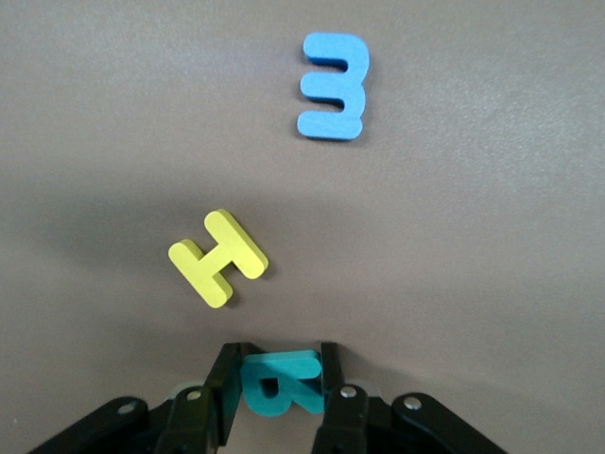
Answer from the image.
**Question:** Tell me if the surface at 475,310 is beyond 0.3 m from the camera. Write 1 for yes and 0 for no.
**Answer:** 0

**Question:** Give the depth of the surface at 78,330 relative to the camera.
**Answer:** 0.166 m

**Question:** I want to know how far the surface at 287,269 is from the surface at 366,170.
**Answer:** 0.051 m

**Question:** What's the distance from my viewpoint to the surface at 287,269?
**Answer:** 0.152 m

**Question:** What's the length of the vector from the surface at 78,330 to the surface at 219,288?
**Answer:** 0.076 m

